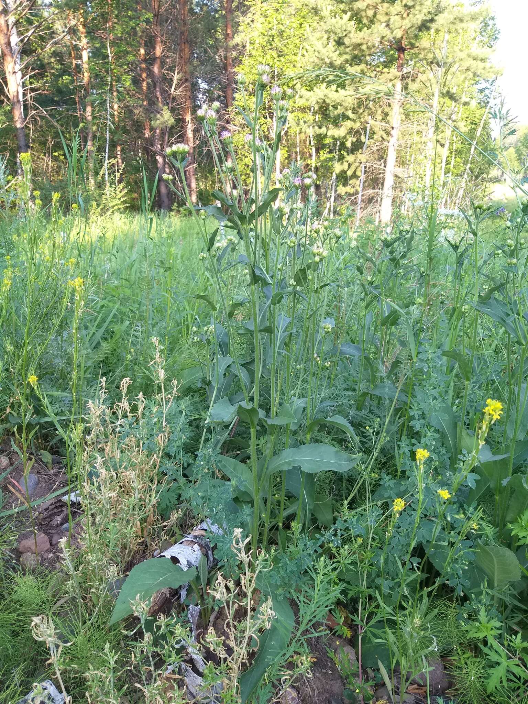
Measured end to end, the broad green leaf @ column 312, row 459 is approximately 0.170 meters.
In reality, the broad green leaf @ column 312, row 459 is 0.057 meters wide.
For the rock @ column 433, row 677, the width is 0.064 meters.
